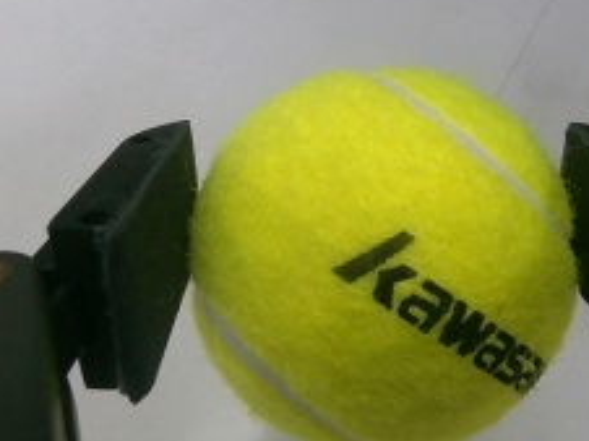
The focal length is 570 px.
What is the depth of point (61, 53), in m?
0.253
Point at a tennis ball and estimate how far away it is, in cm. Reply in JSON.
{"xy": [384, 262], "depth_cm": 7.6}
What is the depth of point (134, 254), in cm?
7.8
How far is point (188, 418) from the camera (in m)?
0.184
